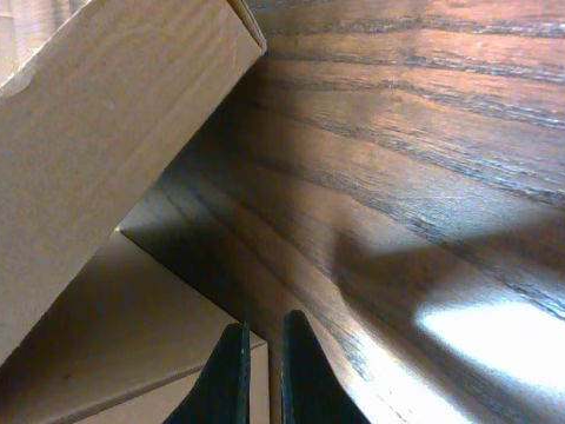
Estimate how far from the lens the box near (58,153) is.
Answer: About 7.5 cm.
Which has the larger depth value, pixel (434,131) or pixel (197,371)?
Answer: Pixel (197,371).
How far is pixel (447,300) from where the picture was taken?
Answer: About 8.1 cm.
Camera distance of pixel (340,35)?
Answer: About 9.1 cm.
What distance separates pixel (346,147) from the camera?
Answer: About 9.6 cm.
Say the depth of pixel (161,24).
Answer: About 8.0 cm.
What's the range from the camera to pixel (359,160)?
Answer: About 9.3 cm.
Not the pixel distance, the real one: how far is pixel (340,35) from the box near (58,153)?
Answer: About 6.9 cm.
